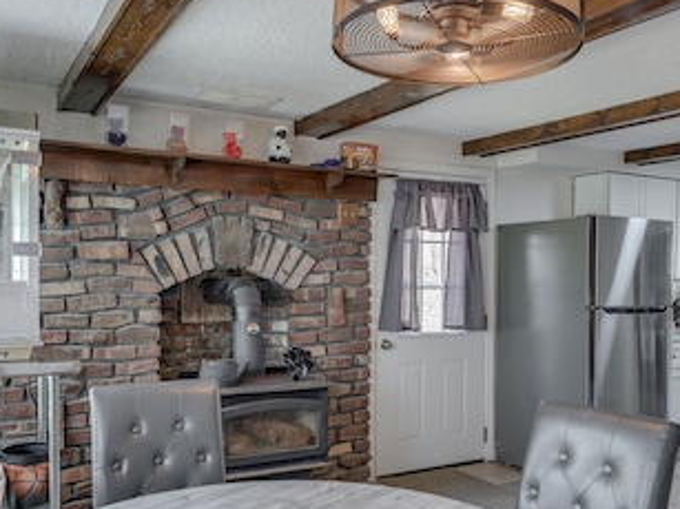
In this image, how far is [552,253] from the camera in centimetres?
460

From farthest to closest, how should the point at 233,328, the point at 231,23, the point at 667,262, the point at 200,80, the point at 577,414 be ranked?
the point at 667,262 > the point at 233,328 > the point at 200,80 > the point at 231,23 > the point at 577,414

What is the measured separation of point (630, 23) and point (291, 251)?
227cm

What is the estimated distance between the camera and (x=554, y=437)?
1914mm

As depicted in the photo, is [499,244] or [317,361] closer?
[317,361]

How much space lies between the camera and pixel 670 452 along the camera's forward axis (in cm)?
167

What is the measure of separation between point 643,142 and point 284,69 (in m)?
2.95

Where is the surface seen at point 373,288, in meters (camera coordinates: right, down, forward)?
(0.21, 0.23, 4.43)

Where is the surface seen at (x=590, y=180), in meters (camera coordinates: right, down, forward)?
(1.84, -0.54, 5.20)

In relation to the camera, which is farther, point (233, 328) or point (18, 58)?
point (233, 328)

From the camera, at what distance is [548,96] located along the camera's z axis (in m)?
3.62

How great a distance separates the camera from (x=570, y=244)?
4.50 metres

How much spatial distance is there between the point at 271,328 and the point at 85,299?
122 centimetres

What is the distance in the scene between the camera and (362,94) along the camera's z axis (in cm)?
353

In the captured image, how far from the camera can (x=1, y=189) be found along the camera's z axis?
2.77 metres

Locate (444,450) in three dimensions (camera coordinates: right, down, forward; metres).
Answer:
(0.70, 1.33, 4.68)

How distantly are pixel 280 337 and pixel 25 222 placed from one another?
180 cm

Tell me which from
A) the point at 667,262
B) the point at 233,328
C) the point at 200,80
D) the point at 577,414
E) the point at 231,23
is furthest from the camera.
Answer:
the point at 667,262

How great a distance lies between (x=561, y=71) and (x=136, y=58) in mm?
1852

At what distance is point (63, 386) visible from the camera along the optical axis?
3.35 meters

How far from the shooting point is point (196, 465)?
7.25ft

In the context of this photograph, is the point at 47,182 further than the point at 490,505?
No

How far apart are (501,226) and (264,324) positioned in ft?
6.09
